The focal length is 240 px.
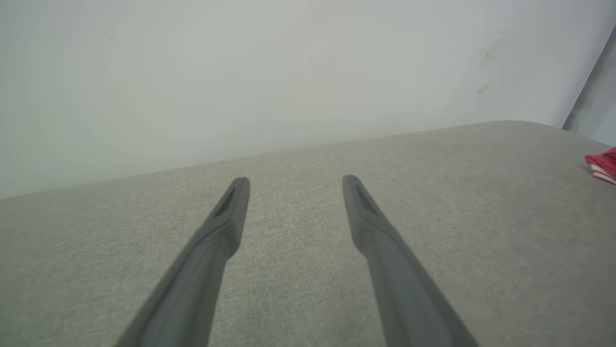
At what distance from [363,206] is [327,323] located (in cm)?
9.6

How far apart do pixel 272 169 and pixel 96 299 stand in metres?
0.202

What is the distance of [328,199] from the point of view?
0.241m

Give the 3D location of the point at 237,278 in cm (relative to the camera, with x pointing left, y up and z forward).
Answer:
(5.0, -8.0, 16.5)

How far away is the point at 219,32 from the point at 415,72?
436mm

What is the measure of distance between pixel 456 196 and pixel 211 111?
43.7 centimetres

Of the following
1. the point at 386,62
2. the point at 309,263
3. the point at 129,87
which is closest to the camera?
the point at 309,263

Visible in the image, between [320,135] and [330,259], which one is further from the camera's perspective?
[320,135]

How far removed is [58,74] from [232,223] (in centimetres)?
52.0

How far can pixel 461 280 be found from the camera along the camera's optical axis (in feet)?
0.528

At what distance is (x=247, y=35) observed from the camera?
42.4cm

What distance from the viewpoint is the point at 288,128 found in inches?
20.92

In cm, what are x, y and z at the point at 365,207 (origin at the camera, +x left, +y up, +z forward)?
(-2.1, -1.5, 8.6)

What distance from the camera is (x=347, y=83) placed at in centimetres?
51.9

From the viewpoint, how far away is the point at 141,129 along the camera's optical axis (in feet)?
1.468

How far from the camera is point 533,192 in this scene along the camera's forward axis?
0.248 metres

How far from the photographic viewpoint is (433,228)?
20.3 cm

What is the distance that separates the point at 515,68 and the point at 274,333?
86.2cm

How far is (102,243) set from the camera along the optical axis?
0.642 ft

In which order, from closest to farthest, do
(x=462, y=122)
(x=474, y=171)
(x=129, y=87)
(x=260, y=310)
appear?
1. (x=260, y=310)
2. (x=474, y=171)
3. (x=129, y=87)
4. (x=462, y=122)

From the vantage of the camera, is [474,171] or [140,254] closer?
[140,254]

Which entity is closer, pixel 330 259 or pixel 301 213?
pixel 330 259

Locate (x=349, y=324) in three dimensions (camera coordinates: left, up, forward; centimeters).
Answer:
(-2.5, -9.5, 13.9)
